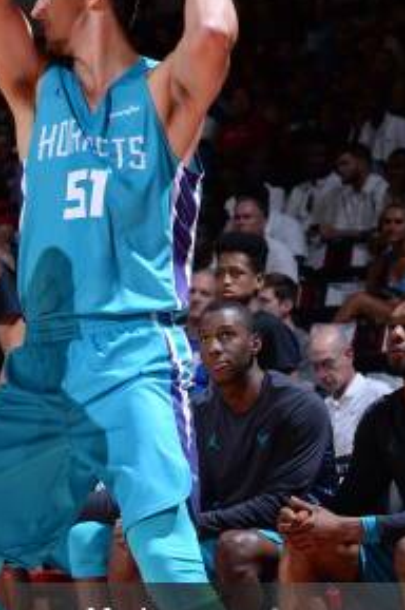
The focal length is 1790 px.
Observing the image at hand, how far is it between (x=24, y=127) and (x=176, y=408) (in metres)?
0.88

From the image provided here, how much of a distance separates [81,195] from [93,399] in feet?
1.61

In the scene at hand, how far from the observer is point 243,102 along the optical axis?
38.9 ft

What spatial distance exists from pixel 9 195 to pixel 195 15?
7.87 meters

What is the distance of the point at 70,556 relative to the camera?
615 cm

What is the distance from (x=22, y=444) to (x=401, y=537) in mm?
1591

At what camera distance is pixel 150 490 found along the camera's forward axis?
3.99 metres

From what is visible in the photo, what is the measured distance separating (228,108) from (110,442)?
8.15m

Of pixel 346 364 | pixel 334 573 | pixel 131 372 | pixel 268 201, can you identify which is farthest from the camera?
pixel 268 201

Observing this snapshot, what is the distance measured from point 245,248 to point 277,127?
14.5 feet

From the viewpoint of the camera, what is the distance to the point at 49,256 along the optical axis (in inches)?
168

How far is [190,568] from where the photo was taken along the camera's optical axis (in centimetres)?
395

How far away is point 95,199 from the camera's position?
4.22m

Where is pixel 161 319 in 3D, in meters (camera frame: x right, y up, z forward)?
(-0.10, -0.03, 4.23)

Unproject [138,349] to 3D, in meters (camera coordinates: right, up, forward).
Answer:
(-0.15, -0.10, 4.14)

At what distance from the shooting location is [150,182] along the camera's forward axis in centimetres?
421

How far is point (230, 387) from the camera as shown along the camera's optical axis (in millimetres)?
6012

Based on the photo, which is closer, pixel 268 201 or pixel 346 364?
pixel 346 364

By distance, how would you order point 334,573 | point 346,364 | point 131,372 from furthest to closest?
point 346,364, point 334,573, point 131,372

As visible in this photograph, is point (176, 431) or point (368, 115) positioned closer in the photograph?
point (176, 431)

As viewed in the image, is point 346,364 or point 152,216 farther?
point 346,364

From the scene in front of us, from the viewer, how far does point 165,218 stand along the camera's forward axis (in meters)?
4.23

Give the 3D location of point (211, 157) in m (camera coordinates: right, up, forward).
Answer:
(0.06, 0.94, 11.60)
